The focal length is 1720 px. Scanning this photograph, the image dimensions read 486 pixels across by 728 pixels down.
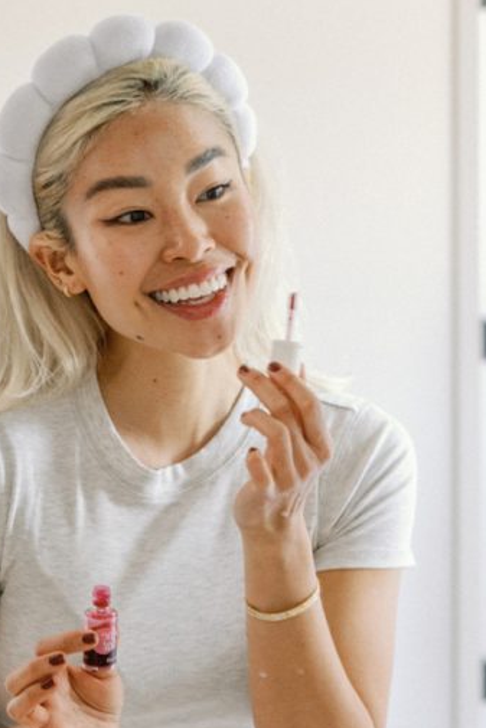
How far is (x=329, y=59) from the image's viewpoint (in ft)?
3.40

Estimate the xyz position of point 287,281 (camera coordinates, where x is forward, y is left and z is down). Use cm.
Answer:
(104, -3, -5)

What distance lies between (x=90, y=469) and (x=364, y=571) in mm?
191

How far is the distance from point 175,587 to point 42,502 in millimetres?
94

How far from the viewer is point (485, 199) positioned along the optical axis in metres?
1.10

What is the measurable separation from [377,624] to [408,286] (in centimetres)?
21

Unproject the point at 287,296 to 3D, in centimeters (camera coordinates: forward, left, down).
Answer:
(104, -3, -4)

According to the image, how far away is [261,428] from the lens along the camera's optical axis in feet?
3.45

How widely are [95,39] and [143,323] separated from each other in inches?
6.8

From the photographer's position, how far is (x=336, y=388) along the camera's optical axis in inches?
41.8

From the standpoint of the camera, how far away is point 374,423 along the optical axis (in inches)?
42.5

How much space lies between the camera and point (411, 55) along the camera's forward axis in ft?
3.50

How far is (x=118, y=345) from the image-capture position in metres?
1.03

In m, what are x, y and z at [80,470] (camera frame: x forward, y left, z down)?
(1.02, 0.10, 0.06)

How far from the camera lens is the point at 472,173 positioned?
1.10 meters

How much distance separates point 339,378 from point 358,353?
0.07 feet

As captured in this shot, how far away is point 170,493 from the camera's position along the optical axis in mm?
1030

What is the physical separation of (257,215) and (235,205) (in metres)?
0.02
